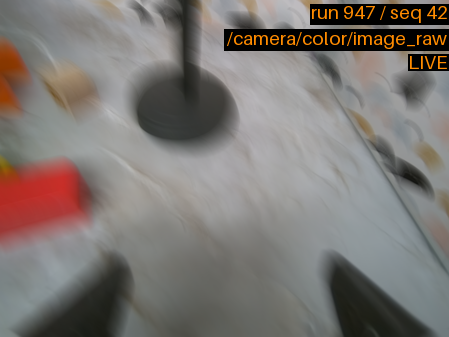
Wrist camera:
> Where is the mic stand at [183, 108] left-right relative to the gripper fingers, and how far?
Left by 4.8 centimetres
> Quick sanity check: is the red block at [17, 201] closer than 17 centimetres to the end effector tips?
Yep
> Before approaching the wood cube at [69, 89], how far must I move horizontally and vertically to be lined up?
Left by 14.6 centimetres, up by 4.8 centimetres
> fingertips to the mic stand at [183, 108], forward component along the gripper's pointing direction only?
14.5 centimetres
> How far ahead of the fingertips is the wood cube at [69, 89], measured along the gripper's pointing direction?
12.9 centimetres
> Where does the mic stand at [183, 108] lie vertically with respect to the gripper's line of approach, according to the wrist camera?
Up by 2.7 centimetres
